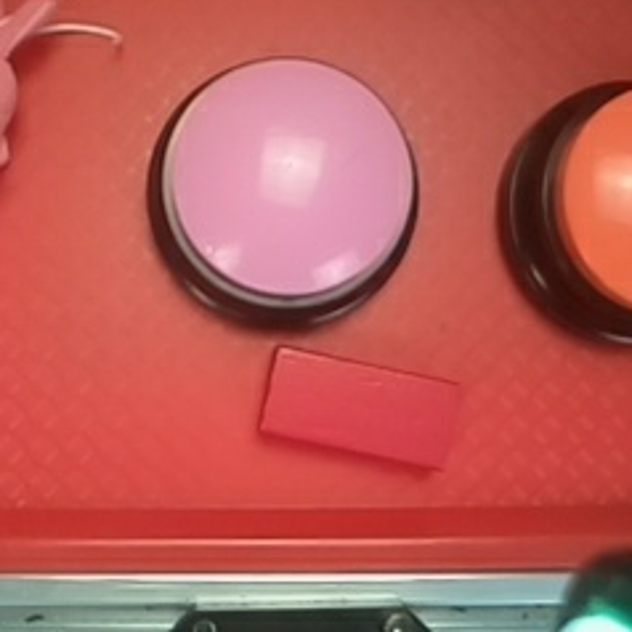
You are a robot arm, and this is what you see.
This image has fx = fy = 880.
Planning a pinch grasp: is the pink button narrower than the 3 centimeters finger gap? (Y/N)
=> N
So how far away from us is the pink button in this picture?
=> 26.2 centimeters
